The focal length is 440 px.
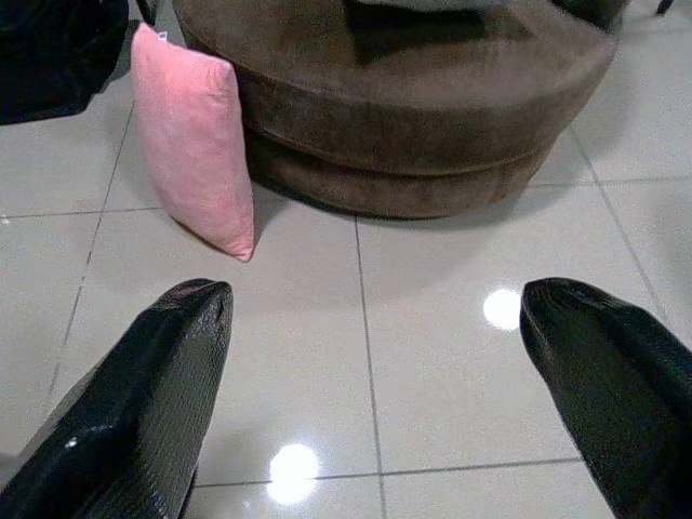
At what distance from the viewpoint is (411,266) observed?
35.31 inches

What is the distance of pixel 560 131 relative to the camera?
798mm

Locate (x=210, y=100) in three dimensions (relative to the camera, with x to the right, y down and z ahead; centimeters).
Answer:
(-20.9, -24.3, 69.3)

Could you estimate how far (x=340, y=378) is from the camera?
79.1 cm

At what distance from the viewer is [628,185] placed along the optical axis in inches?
38.92

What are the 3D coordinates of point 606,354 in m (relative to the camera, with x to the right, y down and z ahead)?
(0.045, 0.017, 0.074)

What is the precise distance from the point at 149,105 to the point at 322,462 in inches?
26.42

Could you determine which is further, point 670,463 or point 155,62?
point 155,62

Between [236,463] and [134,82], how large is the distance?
26.72 inches

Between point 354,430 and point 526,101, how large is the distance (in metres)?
0.60

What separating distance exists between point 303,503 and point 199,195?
1.820 ft

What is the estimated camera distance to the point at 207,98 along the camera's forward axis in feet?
2.27

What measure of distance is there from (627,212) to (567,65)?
42.9 centimetres

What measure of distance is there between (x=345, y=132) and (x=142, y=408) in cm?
69.7

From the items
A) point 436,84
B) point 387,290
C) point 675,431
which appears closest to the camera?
point 675,431

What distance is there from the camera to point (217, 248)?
3.080 feet

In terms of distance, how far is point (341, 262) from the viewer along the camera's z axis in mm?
911

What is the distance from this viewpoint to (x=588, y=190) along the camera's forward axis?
3.227 feet

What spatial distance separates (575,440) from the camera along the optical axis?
84 millimetres

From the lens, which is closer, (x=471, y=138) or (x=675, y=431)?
(x=675, y=431)

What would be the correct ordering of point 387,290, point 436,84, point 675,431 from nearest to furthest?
point 675,431, point 436,84, point 387,290

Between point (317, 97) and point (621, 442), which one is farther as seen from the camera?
point (317, 97)

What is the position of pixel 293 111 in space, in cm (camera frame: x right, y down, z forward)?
(-8.2, -23.5, 72.7)
